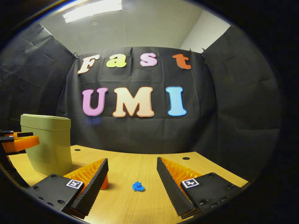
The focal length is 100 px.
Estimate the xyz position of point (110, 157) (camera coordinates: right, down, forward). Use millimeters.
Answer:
(-256, 351, 594)

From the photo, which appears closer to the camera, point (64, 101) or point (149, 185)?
point (149, 185)

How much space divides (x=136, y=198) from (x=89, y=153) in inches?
22.48

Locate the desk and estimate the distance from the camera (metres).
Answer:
[127, 164], 0.505 metres

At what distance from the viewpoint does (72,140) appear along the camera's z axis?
0.77 metres

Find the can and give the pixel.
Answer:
(105,184)

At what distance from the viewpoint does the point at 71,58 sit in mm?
988

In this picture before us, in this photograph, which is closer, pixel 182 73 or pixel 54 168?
pixel 54 168

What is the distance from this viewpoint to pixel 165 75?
0.93 meters

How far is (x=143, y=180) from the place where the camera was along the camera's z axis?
0.34 meters

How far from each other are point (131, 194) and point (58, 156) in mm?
311

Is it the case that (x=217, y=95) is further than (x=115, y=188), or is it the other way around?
(x=217, y=95)

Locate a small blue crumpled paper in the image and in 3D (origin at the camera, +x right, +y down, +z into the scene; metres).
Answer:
(138, 186), at (-0.024, 0.301, 0.273)

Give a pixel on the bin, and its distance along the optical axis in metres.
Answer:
(49,143), 0.197 metres

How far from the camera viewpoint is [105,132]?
0.79m

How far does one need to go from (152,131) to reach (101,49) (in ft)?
5.14

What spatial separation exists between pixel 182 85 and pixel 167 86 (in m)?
0.15

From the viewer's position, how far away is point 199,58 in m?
1.03

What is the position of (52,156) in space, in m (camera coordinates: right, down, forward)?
(-0.325, 0.168, 0.195)

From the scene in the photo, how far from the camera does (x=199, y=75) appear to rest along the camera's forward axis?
0.95 m

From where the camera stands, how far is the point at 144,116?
31.88 inches
